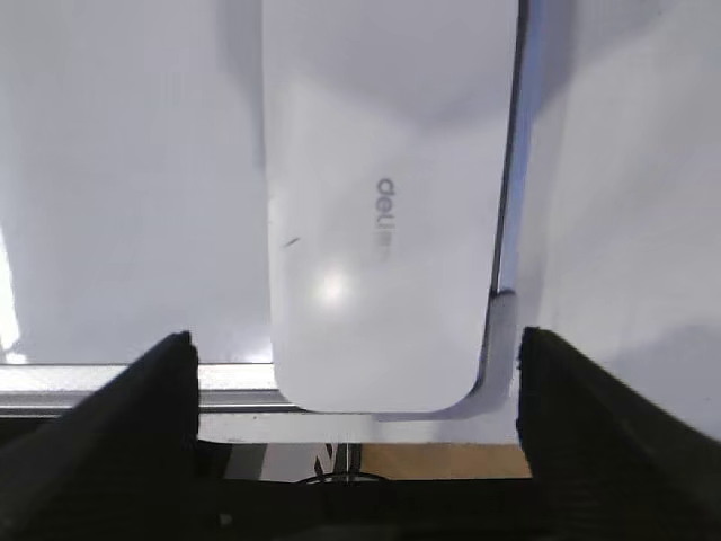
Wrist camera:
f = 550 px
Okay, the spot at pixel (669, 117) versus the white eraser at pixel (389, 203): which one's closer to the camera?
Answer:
the white eraser at pixel (389, 203)
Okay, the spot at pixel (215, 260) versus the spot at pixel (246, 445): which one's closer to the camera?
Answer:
the spot at pixel (215, 260)
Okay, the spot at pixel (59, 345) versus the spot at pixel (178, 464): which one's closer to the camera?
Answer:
the spot at pixel (178, 464)
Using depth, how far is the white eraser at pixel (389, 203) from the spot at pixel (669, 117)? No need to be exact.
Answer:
11 cm
